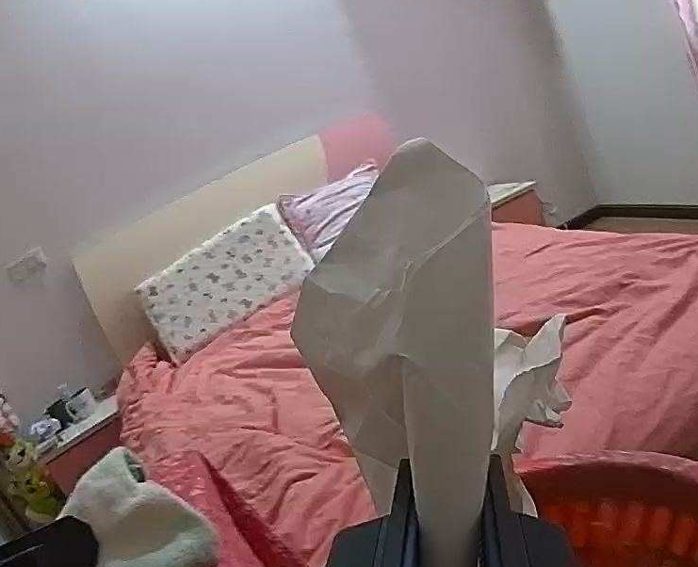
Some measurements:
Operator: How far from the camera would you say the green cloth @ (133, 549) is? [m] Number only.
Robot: 0.155
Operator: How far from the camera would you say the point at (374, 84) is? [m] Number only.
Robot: 2.576
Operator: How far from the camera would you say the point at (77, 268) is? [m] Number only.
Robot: 2.175
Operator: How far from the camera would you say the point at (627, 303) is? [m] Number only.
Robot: 0.993
